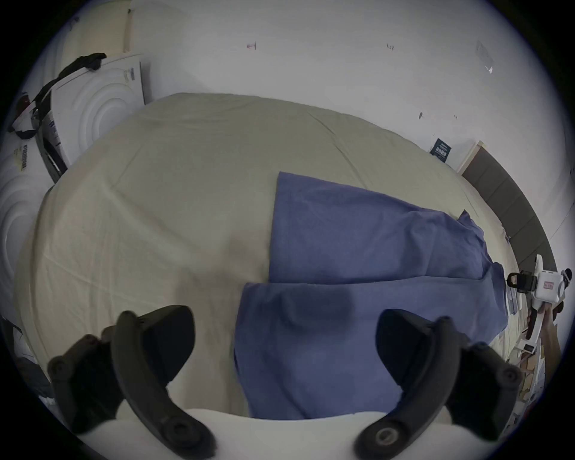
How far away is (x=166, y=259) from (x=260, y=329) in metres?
0.113

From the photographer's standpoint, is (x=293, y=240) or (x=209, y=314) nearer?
(x=209, y=314)

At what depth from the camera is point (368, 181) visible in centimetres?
28.5

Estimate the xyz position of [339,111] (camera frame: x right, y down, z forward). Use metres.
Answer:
(0.263, -0.616, 0.713)

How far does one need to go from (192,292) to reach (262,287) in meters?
0.065

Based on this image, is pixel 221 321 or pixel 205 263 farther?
pixel 205 263

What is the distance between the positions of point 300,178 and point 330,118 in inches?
18.06

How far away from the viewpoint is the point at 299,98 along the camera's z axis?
676mm

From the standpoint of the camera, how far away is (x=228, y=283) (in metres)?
0.143

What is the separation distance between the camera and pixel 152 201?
0.576 feet

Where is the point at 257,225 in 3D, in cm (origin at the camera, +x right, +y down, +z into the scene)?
(-3.4, -0.5, 18.4)

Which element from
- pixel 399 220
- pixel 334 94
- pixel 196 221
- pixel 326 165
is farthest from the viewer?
pixel 334 94

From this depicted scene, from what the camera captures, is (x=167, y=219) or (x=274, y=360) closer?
(x=274, y=360)

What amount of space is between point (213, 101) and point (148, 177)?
0.476m

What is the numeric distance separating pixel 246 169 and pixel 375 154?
0.351 metres

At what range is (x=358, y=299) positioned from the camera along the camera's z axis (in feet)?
0.426

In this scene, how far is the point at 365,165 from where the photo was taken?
32.3cm

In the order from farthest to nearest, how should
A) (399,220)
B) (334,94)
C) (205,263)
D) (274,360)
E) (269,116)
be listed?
(334,94), (269,116), (399,220), (205,263), (274,360)

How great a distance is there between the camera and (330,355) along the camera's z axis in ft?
0.359

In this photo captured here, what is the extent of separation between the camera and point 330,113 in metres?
0.579

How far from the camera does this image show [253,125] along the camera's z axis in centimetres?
34.8

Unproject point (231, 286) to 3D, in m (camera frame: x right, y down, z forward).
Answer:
(-0.050, 0.050, 0.142)

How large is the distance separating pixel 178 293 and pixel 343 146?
0.422 metres
